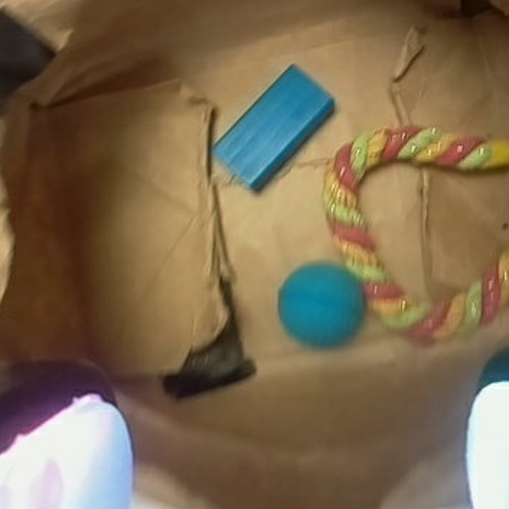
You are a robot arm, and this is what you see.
width across the flat blue block at pixel 273,129 - 1.2 inches
the blue ball at pixel 322,304 physical width - 1.6 inches
estimated depth of the blue ball at pixel 322,304 - 8.4 inches
